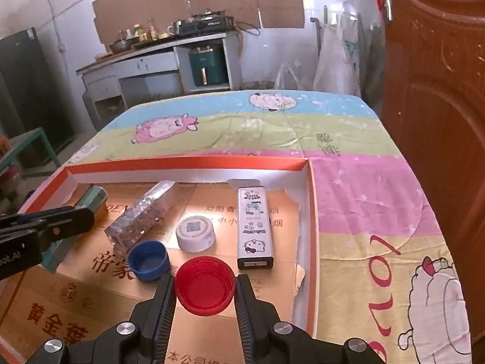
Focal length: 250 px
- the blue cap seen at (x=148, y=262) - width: 1.2 in
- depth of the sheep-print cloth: 7.7 in
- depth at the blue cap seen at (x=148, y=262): 7.1 in
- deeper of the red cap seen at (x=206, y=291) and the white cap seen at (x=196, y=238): the white cap
